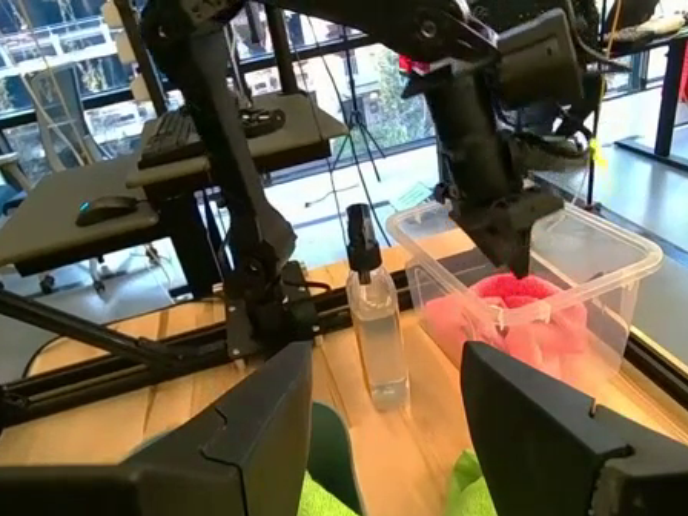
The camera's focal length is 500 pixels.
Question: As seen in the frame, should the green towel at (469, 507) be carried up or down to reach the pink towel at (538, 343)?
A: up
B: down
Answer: A

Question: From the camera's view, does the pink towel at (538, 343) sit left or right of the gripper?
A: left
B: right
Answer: B

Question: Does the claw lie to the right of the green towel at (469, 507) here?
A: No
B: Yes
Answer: A

